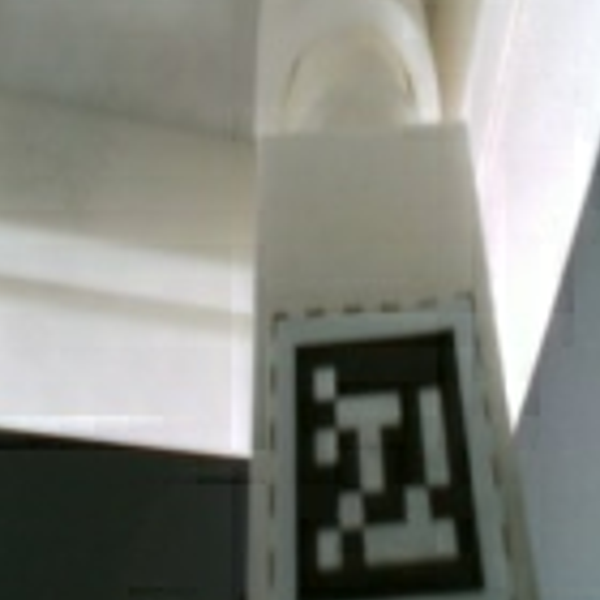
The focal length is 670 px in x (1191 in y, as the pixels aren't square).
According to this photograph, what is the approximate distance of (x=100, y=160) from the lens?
0.139 metres

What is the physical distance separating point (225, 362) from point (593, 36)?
77 mm

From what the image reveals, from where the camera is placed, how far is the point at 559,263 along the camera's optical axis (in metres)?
0.130

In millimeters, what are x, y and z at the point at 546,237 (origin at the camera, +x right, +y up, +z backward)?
(47, 7, -128)

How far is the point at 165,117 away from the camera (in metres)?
0.148

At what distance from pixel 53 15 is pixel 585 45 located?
0.333ft

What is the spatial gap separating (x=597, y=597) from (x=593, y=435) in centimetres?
4.7

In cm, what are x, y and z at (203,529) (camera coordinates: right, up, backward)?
(-2.9, -3.8, -20.4)

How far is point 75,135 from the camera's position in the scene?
0.467 feet

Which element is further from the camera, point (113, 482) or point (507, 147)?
point (113, 482)

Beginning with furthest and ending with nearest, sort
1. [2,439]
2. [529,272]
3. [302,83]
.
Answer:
[2,439] → [529,272] → [302,83]

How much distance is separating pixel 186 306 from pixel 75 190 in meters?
0.025

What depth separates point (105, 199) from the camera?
0.134m

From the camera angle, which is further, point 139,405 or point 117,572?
point 117,572

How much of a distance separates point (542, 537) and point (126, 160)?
0.142 m

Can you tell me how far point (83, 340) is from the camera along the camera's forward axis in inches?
5.37

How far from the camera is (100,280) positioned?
5.19 inches

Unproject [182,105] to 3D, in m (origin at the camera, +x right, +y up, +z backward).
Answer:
(-0.025, 0.023, -0.147)

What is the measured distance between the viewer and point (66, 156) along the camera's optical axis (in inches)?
5.46

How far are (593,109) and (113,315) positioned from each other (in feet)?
0.302

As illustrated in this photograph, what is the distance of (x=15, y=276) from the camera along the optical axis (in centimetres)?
13.1

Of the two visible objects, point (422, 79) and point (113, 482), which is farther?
point (113, 482)

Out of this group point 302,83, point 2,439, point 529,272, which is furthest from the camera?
point 2,439
